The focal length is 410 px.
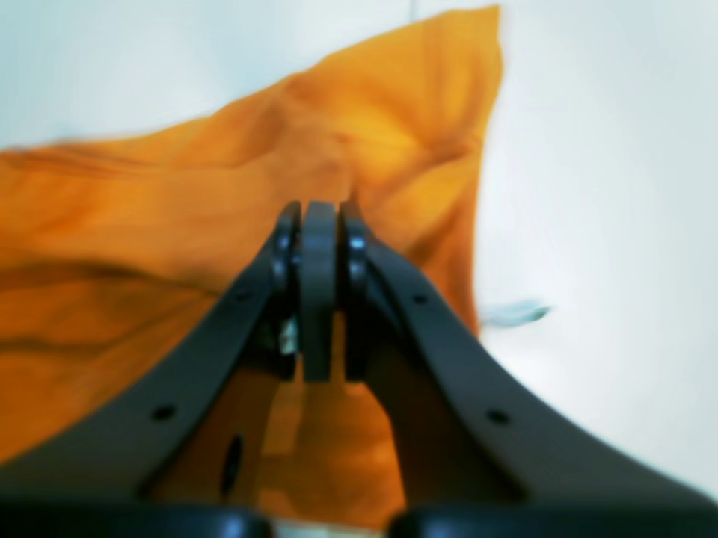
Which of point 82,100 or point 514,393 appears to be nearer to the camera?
point 514,393

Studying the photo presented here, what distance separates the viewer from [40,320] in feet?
0.583

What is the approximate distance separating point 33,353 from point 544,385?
0.745ft

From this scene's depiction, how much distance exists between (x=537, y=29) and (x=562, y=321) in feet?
0.383

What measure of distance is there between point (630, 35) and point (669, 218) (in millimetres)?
71

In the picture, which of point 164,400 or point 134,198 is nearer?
point 164,400

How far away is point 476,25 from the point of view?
17.0 centimetres

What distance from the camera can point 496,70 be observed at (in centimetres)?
17.0

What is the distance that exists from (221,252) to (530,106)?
0.139m

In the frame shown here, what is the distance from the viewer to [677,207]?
164 mm

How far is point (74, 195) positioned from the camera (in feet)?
0.590

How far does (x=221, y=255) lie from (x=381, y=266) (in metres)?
0.100

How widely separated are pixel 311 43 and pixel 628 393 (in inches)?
7.70

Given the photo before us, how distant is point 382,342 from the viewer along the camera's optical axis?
88 mm

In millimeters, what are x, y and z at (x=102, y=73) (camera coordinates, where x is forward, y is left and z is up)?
(193, 127, 96)

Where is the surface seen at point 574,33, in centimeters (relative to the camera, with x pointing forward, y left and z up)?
(16.4, -8.3, 9.1)

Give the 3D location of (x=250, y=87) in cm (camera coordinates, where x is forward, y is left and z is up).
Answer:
(17.9, 4.8, 8.1)

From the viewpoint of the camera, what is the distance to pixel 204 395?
5.8 cm

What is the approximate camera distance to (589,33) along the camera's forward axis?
16.3 cm

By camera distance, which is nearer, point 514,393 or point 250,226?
point 514,393

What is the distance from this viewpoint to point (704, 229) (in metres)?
0.163
